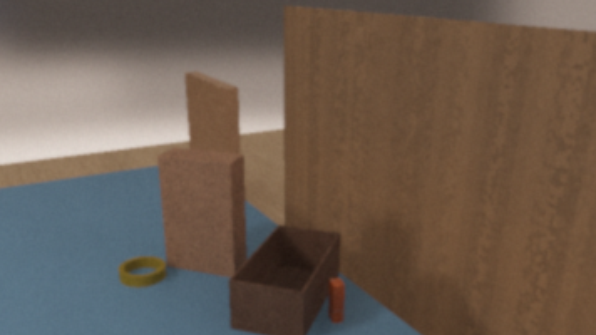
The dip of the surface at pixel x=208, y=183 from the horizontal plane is 90°.
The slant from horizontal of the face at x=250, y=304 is 90°.
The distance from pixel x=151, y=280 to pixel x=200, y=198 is 0.196 m.
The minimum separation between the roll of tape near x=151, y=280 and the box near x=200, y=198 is 0.013 m.
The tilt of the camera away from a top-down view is 72°.
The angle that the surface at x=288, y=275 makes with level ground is 1°.
